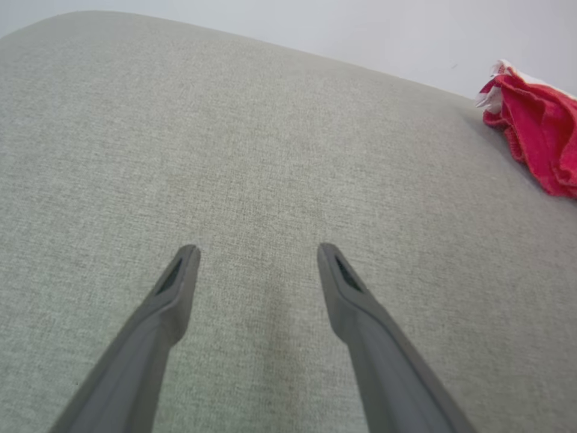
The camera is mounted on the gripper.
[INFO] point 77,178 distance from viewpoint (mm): 141
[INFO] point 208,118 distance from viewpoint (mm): 197
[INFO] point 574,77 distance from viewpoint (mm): 568
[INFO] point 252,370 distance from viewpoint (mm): 114
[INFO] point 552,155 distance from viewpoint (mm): 249
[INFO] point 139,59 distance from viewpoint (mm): 237
